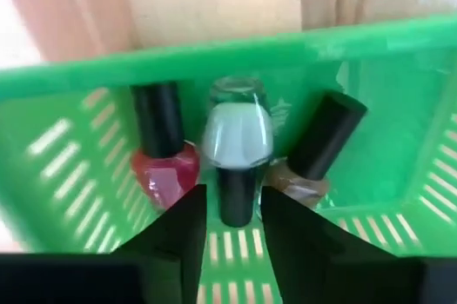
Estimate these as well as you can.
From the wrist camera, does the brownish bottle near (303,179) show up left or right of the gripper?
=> right
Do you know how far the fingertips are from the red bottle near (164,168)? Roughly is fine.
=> The fingertips are 3 centimetres from the red bottle near (164,168).
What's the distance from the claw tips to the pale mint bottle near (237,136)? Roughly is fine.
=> About 3 centimetres.
